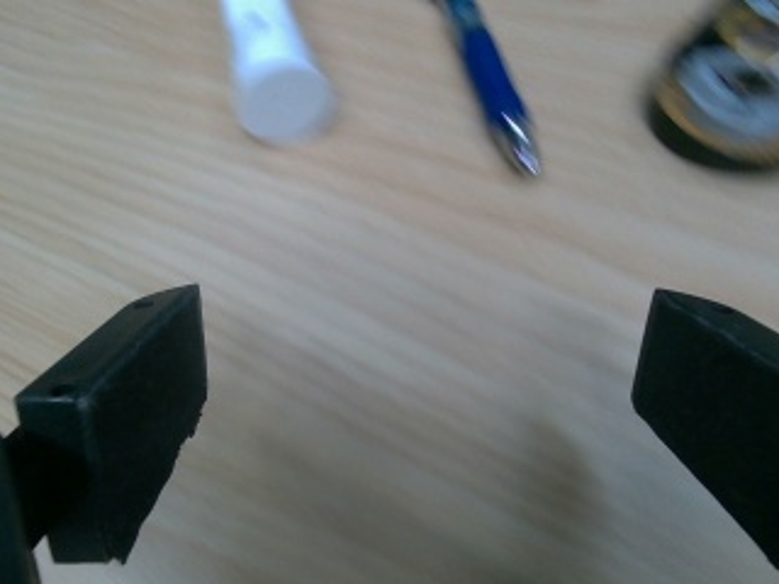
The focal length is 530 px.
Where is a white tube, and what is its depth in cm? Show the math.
Pixel: (283, 88)
Edges: (235, 75), (315, 64)
Size in the image = √((315 − 235)² + (75 − 64)²) = 81 px
Real size ≈ 2.2 cm
Depth = focal length × real size ÷ size in the image = 530 × 2.2 ÷ 81 = 14.4 cm
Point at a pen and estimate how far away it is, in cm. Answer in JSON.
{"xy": [502, 103], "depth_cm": 15.1}
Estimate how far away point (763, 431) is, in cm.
6.8
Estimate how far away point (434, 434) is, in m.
0.12
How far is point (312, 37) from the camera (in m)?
0.18
